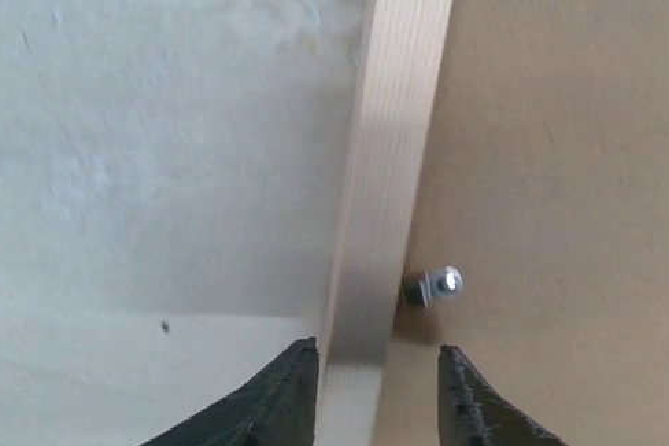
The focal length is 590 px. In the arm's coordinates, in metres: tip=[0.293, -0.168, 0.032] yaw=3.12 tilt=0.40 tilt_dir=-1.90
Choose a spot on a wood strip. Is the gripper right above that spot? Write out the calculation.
Wood strip: at (365, 266)
Where the gripper would land: (376, 346)
Offset right in the picture: about -0.002 m
Offset up in the picture: about 0.023 m
Picture right, in the arm's axes = (cos(yaw), sin(yaw)) = (cos(3.12), sin(3.12)) = (-1.000, 0.022)
Picture up, in the arm's axes = (-sin(yaw), cos(yaw)) = (-0.022, -1.000)
Move = offset right * picture right + offset up * picture up = -0.002 * (-1.000, 0.022) + 0.023 * (-0.022, -1.000) = (0.001, -0.023) m
Goal = tip + move = (0.293, -0.168) + (0.001, -0.023) = (0.294, -0.191) m
Distance to move = sqrt(0.001^2 + (-0.023)^2) = 0.023 m
Lined up (within 0.02 m)? 0.023 >= 0.02, so no
